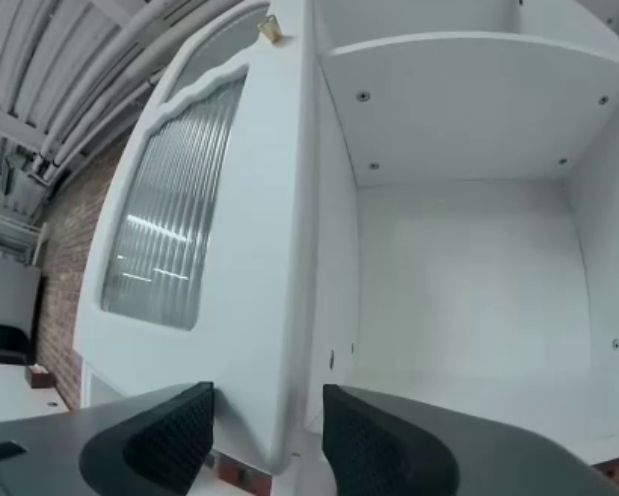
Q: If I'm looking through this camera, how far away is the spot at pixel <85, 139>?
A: 1181 mm
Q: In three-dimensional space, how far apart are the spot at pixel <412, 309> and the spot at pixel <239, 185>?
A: 286 mm
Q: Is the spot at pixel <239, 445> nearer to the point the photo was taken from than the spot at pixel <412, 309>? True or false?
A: true
